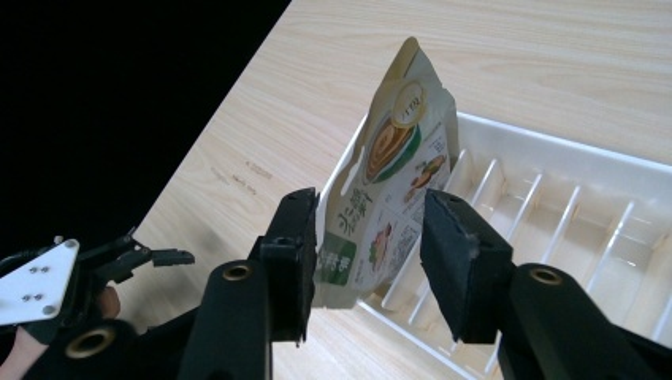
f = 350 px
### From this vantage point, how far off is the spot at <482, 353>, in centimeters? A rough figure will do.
The spot at <482, 353> sits about 24 centimeters away.

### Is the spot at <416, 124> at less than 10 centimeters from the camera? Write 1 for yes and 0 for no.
0

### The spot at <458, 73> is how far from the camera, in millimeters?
Its depth is about 329 millimeters.

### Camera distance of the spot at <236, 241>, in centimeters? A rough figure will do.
About 39 centimeters.

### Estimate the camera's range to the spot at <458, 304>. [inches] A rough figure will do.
That's 3 inches.

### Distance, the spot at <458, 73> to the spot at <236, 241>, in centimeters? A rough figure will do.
It comes to 29 centimeters.

